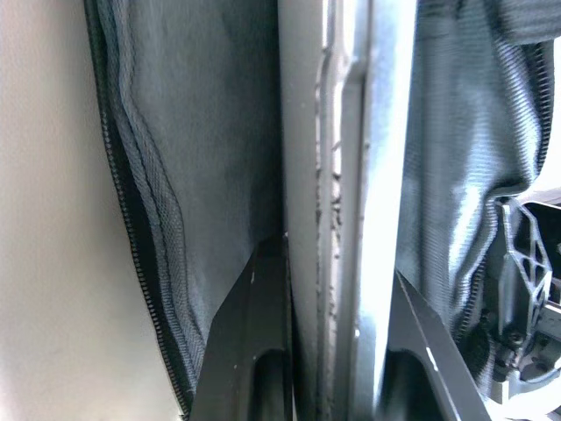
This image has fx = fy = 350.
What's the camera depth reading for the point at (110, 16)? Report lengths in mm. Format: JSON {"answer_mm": 72}
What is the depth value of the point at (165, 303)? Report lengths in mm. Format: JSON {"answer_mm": 93}
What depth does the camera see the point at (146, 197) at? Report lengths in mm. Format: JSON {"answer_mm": 85}
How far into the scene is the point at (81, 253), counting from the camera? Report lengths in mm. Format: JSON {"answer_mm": 93}
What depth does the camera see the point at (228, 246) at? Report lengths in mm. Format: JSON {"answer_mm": 94}
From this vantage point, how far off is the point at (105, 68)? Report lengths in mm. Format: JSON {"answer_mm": 74}
